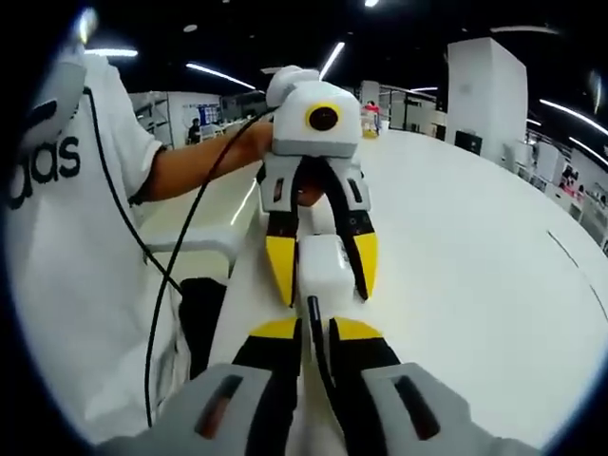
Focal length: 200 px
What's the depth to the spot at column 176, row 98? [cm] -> 368.2 cm
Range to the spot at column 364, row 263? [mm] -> 145 mm
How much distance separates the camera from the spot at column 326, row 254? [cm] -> 13.9 cm
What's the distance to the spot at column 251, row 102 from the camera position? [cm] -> 544.8 cm
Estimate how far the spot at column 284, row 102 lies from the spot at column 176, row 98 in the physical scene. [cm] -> 644.7 cm
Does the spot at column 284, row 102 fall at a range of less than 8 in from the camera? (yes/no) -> yes
